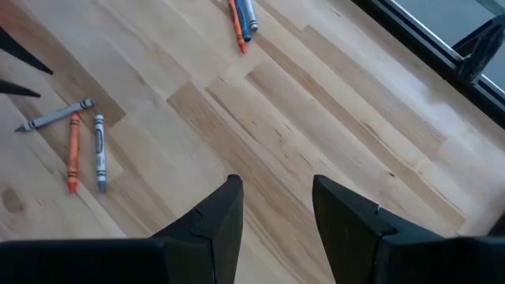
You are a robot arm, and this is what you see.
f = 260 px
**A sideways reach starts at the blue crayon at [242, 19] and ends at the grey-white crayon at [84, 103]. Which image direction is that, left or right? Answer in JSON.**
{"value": "left"}

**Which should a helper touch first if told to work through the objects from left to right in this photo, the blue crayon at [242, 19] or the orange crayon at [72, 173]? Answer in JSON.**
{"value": "the orange crayon"}

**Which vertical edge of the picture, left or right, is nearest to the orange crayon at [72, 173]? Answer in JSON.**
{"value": "left"}

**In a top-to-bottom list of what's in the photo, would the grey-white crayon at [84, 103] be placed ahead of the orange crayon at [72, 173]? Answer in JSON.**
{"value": "yes"}

